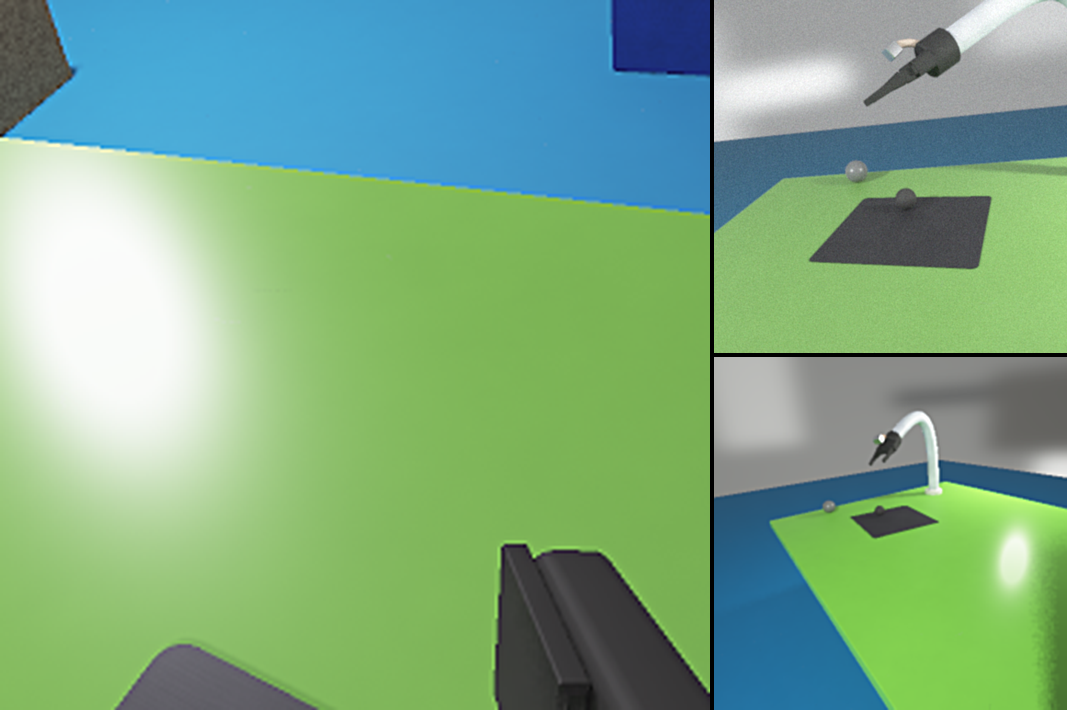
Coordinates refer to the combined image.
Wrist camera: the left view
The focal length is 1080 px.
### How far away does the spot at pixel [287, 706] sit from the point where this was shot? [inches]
The distance between the lens and the spot at pixel [287, 706] is 13.5in.

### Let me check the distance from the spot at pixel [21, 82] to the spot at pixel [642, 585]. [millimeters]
Measured in 3D, the distance from the spot at pixel [21, 82] to the spot at pixel [642, 585] is 2130mm.

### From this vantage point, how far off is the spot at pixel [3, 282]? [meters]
The spot at pixel [3, 282] is at a depth of 0.536m.

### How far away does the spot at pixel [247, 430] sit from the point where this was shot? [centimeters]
The spot at pixel [247, 430] sits 43.3cm from the camera.

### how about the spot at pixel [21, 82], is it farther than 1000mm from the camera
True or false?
true

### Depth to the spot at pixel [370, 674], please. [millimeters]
In camera coordinates, the spot at pixel [370, 674] has a depth of 348mm.

